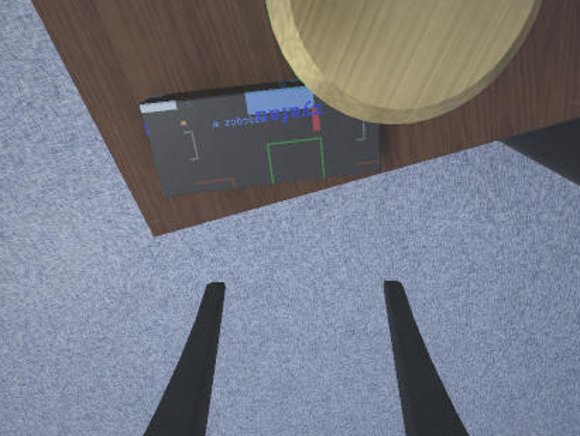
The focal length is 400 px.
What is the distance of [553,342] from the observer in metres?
1.158

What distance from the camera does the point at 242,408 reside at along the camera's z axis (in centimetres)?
122.3

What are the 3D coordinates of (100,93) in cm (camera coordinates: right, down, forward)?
(-9.5, -6.3, 20.2)

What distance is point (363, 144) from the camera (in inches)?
7.63

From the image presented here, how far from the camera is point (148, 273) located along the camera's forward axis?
98.6 centimetres

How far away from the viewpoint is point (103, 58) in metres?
0.194

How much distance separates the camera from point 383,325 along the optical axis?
1097mm

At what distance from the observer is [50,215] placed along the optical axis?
2.970ft

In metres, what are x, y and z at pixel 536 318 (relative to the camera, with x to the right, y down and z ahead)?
(0.704, 0.283, 1.112)

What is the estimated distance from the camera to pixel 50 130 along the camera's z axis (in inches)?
32.26
